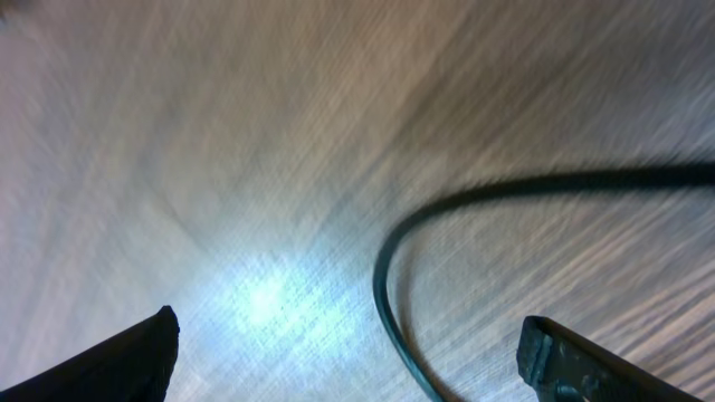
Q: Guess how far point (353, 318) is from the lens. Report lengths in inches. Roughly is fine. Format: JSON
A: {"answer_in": 7}
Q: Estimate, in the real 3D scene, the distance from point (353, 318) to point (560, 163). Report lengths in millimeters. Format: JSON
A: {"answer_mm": 111}
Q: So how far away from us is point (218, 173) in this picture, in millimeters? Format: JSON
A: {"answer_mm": 189}
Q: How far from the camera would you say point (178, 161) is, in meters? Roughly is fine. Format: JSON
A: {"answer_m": 0.20}
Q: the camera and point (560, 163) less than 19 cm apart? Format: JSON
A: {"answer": true}
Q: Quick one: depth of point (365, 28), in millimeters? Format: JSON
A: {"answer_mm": 146}
